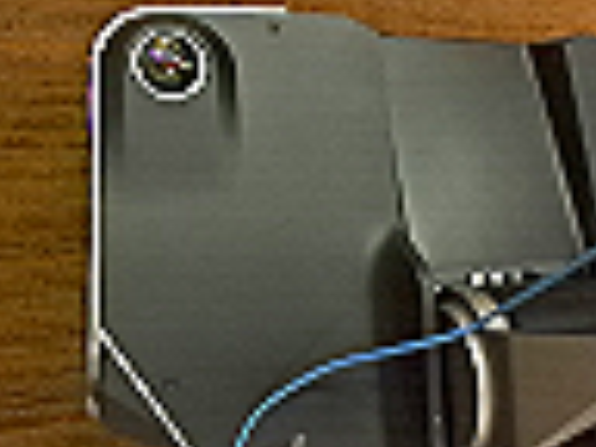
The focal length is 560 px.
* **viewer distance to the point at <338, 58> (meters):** 0.481
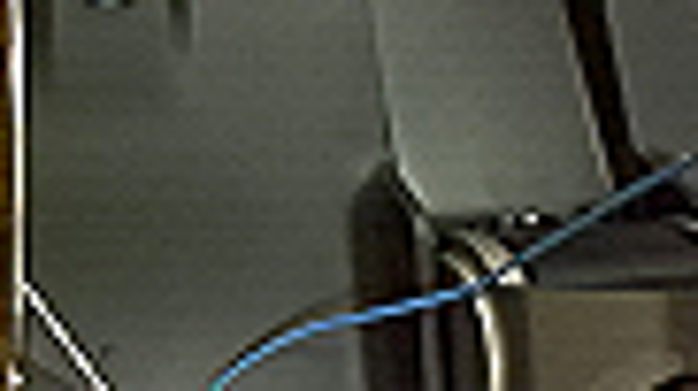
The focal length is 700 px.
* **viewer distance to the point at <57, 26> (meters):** 0.412
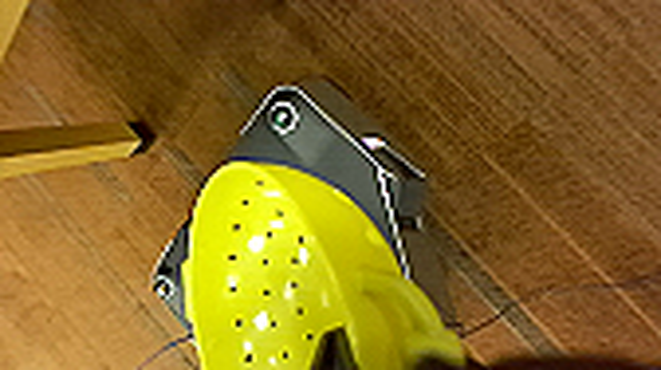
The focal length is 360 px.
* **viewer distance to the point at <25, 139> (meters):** 0.798
